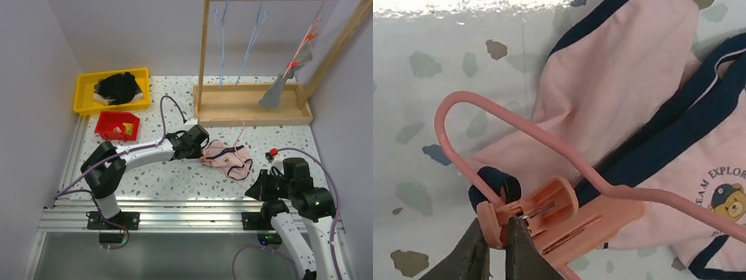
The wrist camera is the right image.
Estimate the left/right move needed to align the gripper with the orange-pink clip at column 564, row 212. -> 24 millimetres to the right
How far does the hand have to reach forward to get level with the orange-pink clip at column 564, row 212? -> approximately 8 millimetres
